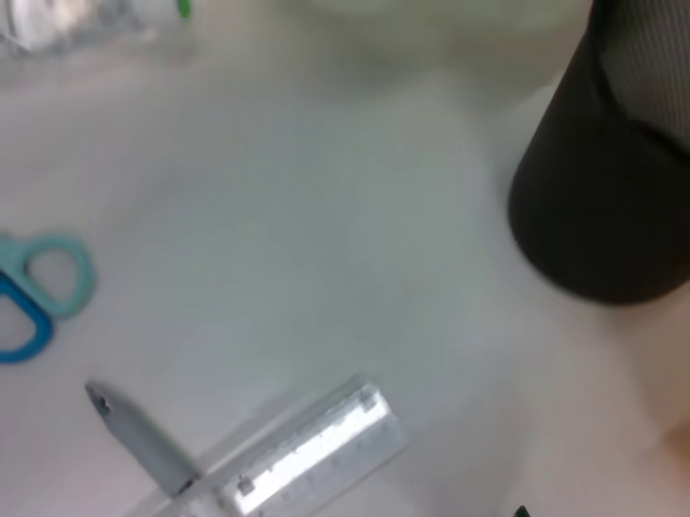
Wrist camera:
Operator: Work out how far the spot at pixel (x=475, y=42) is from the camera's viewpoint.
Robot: It's roughly 11 inches from the lens.
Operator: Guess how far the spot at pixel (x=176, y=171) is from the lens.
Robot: That's 11 inches.
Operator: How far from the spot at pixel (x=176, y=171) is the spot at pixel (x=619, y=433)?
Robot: roughly 8 inches
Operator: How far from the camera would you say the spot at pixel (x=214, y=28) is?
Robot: Roughly 12 inches.
